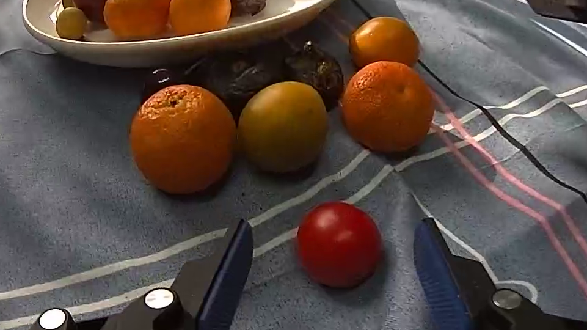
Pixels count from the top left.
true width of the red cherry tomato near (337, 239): 29 mm
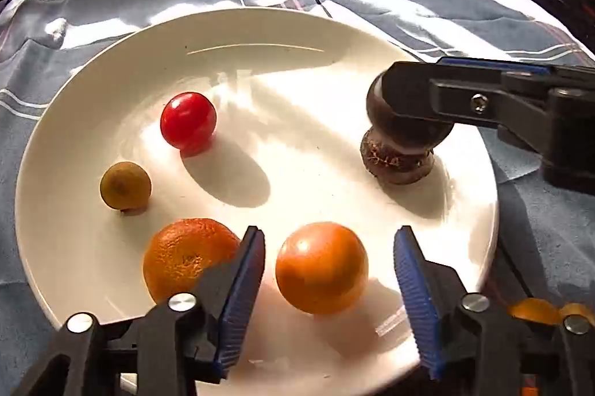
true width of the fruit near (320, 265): 35 mm
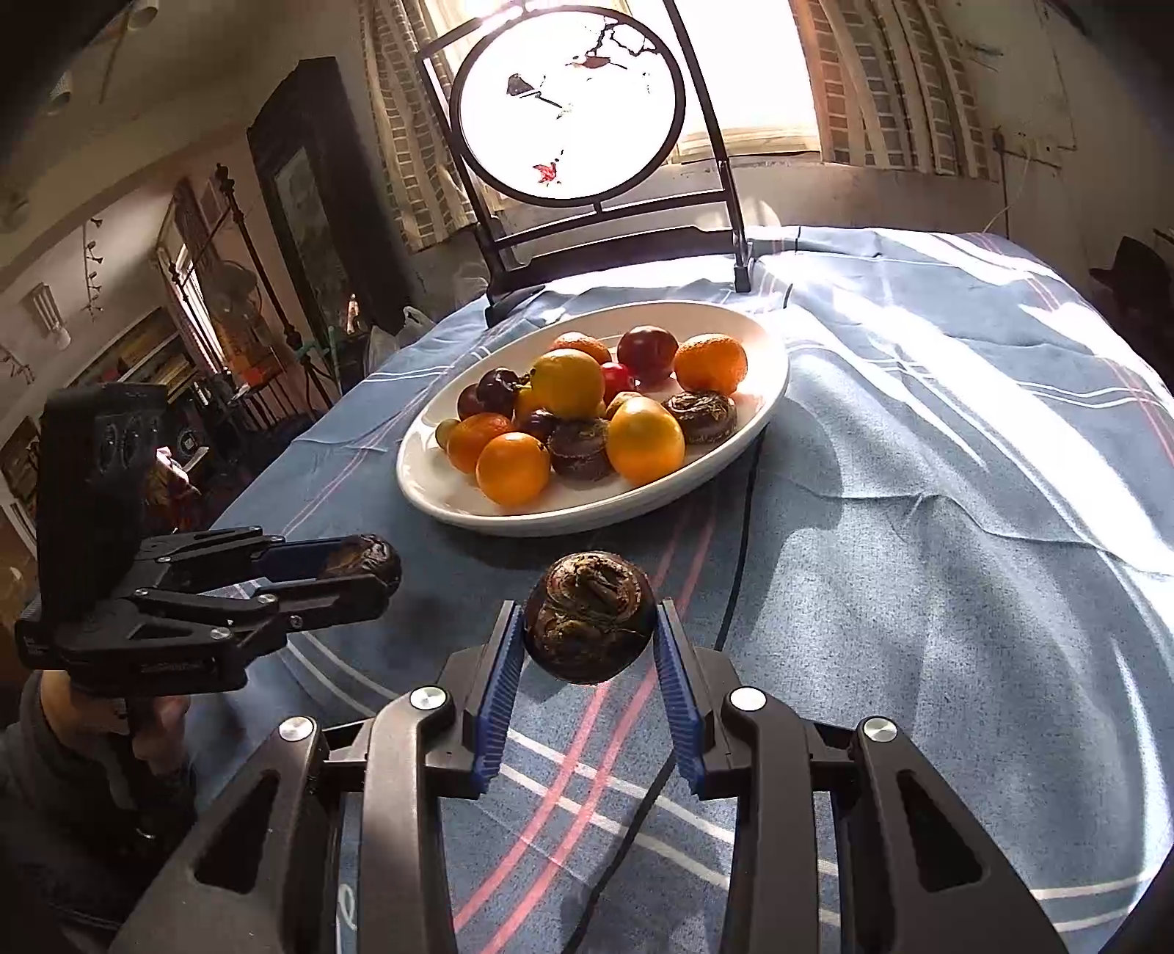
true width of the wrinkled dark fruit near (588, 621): 33 mm
